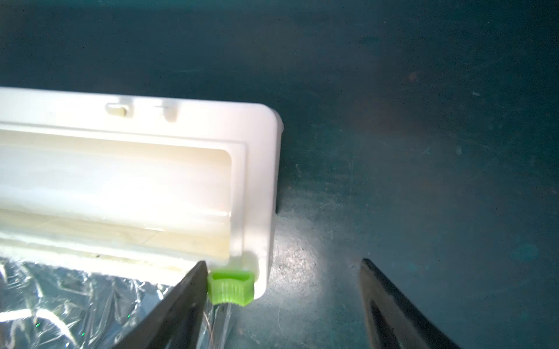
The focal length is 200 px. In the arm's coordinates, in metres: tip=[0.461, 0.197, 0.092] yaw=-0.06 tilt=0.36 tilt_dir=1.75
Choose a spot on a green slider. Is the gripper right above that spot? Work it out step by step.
Green slider: at (231, 287)
Going straight down, the gripper lands at: (287, 219)
Error right in the picture ~ -0.024 m
Error up in the picture ~ -0.004 m
Picture right, in the arm's axes = (cos(yaw), sin(yaw)) = (cos(-0.06), sin(-0.06)) = (0.998, -0.060)
Picture up, in the arm's axes = (-sin(yaw), cos(yaw)) = (0.060, 0.998)
Move = error right * picture right + error up * picture up = -0.024 * (0.998, -0.060) + (-0.004) * (0.060, 0.998) = (-0.024, -0.003) m
Target = tip + move = (0.461, 0.197) + (-0.024, -0.003) = (0.437, 0.194) m
Length of the move = sqrt((-0.024)**2 + (-0.003)**2) = 0.024 m
Lined up (within 0.02 m)? 0.024 >= 0.02, so no
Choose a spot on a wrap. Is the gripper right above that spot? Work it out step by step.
Wrap: at (75, 308)
Going straight down, the gripper lands at: (287, 219)
Error right in the picture ~ -0.214 m
Error up in the picture ~ -0.094 m
Picture right, in the arm's axes = (cos(yaw), sin(yaw)) = (cos(-0.06), sin(-0.06)) = (0.998, -0.060)
Picture up, in the arm's axes = (-sin(yaw), cos(yaw)) = (0.060, 0.998)
Move = error right * picture right + error up * picture up = -0.214 * (0.998, -0.060) + (-0.094) * (0.060, 0.998) = (-0.219, -0.081) m
Target = tip + move = (0.461, 0.197) + (-0.219, -0.081) = (0.242, 0.116) m
Length of the move = sqrt((-0.219)**2 + (-0.081)**2) = 0.233 m
Lined up (within 0.02 m)? 0.233 >= 0.02, so no
